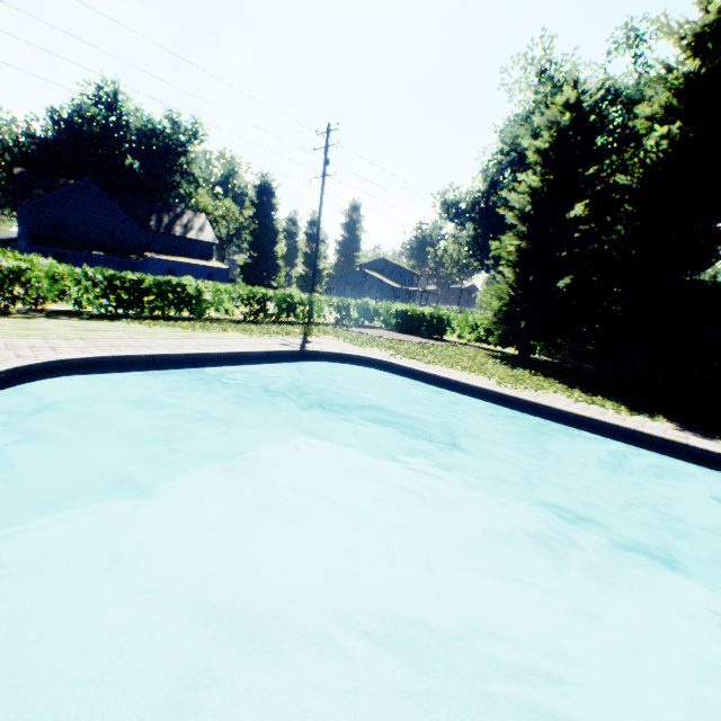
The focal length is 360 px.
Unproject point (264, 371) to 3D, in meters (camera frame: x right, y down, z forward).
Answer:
(-3.04, 0.34, 11.38)

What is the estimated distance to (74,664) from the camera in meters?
4.42

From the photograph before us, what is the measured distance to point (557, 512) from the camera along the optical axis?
888 cm

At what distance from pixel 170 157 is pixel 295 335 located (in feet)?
194

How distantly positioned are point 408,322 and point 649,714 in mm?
21205

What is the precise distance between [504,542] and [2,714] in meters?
7.80

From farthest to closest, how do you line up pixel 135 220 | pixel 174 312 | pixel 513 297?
pixel 135 220 > pixel 513 297 > pixel 174 312

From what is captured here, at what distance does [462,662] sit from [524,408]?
6001mm

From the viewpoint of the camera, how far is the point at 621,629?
5629mm

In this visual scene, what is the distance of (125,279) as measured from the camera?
14477 millimetres

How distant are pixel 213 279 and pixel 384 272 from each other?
35.9m

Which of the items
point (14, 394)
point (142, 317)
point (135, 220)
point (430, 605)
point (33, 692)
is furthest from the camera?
point (135, 220)

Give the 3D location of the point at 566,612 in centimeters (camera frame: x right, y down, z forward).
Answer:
(335, 410, 587)

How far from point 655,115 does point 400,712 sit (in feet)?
61.7

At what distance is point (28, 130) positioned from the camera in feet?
185

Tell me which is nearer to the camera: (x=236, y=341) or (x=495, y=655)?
(x=495, y=655)

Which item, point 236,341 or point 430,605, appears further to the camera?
point 236,341

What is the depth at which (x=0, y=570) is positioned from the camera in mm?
5742

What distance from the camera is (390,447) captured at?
12.4m

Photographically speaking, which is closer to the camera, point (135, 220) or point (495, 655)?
point (495, 655)

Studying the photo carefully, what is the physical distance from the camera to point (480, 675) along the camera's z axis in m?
4.71

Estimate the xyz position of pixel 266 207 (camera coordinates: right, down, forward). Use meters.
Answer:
(-11.95, -19.40, 45.81)

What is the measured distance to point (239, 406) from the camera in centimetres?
1100
